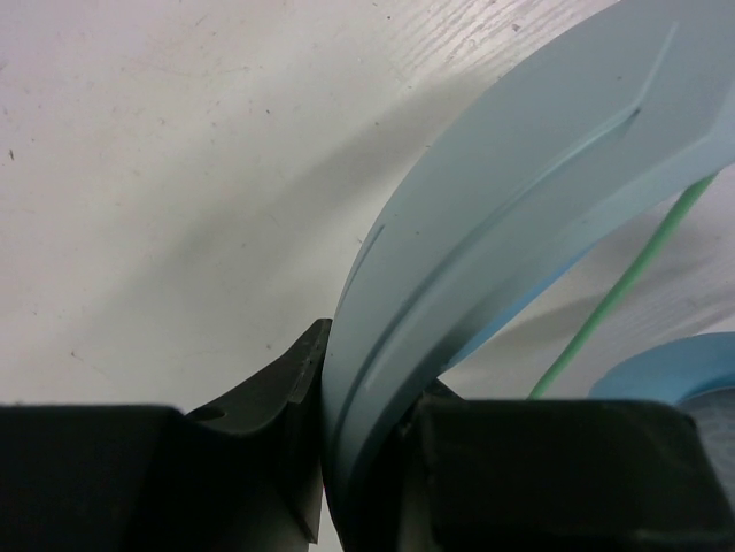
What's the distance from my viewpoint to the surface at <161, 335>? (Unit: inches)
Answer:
10.7 inches.
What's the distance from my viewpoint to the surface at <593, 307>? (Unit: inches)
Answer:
10.0 inches.
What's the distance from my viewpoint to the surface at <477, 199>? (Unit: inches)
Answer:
2.5 inches.
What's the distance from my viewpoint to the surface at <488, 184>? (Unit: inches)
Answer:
2.5 inches.
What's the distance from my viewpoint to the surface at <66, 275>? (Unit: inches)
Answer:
10.2 inches.
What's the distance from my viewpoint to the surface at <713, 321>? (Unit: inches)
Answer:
10.0 inches.
